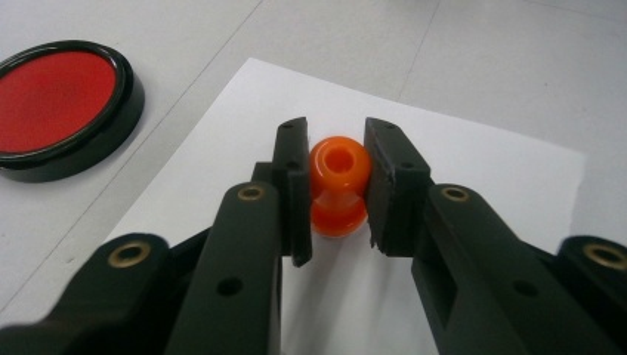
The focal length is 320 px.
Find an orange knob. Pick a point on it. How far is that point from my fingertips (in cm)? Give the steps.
Where the fingertips would meet: pixel (327, 163), depth ~ 10.8 cm
Orange knob: pixel (337, 159), depth ~ 10.0 cm
Ahead = object depth - fingertip depth = 10.0 - 10.8 = -0.8 cm
Right of the fingertips ~ 0.3 cm
Down from the fingertips ~ -0.1 cm
Straight-line distance = sqrt(ahead**2 + right**2 + down**2) = sqrt((-0.8)**2 + 0.3**2 + (-0.1)**2) = 0.9 cm
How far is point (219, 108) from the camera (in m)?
0.143
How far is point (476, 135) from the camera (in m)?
0.131
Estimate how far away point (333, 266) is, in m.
0.108
